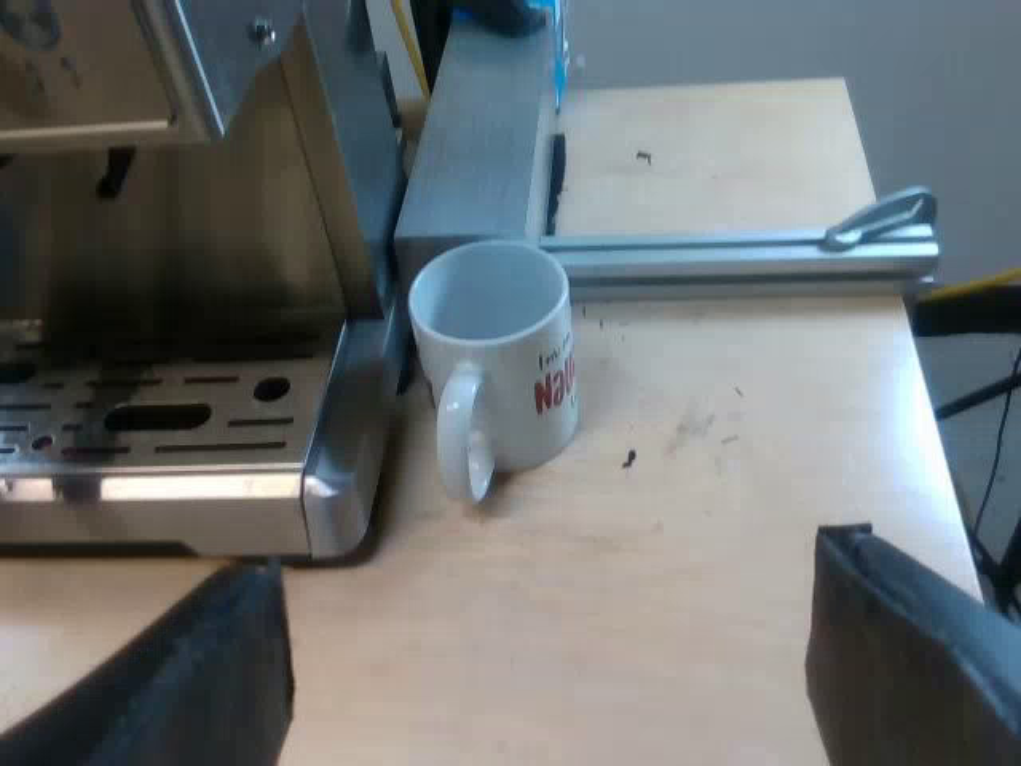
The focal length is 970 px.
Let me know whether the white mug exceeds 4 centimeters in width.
yes

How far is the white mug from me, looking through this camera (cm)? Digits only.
52.3

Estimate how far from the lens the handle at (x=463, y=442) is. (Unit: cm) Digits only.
45.0

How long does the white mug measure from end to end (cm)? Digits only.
12.1

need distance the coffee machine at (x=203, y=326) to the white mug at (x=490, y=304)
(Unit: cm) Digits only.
16.3

